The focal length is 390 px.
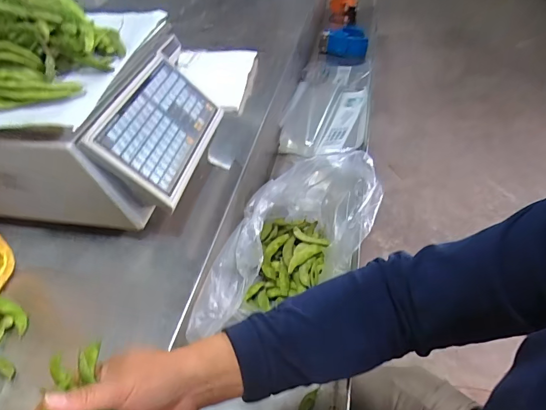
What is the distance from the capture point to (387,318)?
1.243 ft

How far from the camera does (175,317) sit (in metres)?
0.477

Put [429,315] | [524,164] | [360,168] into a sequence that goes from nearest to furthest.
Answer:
[429,315] < [360,168] < [524,164]

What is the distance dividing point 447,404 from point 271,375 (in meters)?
0.334

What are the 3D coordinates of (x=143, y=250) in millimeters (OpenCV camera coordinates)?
(-190, 68, 557)

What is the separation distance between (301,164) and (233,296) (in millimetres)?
246

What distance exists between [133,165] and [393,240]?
1.218 m

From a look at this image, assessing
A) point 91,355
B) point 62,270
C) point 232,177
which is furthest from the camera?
point 232,177

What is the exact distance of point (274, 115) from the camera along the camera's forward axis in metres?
0.956

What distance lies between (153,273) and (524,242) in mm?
421

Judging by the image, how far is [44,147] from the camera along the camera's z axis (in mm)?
498

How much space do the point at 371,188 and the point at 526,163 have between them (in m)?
1.719

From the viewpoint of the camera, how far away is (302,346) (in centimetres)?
36.5

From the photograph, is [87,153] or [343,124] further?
[343,124]

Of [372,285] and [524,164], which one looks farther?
[524,164]

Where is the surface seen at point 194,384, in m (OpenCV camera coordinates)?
(-0.071, 0.162, 0.329)

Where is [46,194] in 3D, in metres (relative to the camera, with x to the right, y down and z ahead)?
(-0.330, -0.013, 0.554)

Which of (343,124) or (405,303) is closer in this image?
(405,303)

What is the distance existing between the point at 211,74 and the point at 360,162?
0.660 meters

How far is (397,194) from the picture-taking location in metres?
1.681

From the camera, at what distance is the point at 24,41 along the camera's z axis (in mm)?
517

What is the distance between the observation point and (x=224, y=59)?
1.065m

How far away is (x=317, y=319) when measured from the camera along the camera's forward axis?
37.3 cm
